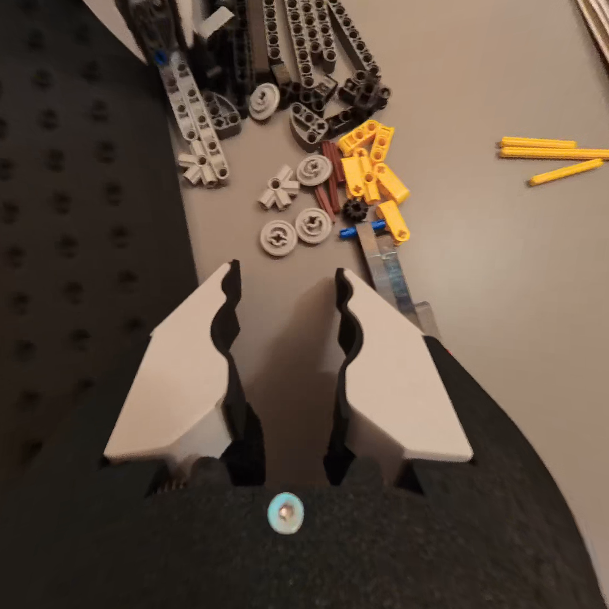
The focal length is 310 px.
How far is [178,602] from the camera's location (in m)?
0.040

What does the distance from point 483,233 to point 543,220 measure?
0.034m

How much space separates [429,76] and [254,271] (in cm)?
15.0

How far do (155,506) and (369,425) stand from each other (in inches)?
1.71

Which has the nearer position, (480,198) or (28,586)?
(28,586)

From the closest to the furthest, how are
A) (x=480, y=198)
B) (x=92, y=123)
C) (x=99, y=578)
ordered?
(x=99, y=578)
(x=92, y=123)
(x=480, y=198)

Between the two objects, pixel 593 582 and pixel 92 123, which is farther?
pixel 92 123

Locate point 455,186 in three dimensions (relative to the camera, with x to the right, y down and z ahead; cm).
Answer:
(8.2, -6.4, 17.0)

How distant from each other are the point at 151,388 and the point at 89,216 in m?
0.107

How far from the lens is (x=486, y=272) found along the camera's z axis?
16.5 cm

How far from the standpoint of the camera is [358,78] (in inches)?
6.69

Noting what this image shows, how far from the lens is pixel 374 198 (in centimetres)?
16.0

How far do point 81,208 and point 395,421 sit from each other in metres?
0.157

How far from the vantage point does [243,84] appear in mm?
156

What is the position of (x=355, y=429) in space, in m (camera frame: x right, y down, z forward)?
(0.011, 0.029, 0.071)

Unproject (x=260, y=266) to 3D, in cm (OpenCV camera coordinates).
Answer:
(-2.3, -2.0, 15.9)

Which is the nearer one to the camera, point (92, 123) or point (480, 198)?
point (92, 123)

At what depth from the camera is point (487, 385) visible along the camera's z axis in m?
0.158

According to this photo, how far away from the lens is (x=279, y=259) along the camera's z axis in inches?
6.31

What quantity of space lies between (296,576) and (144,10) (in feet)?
0.594

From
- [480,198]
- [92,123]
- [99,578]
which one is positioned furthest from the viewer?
[480,198]

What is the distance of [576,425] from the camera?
0.158 m

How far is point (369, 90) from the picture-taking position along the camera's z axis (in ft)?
0.532
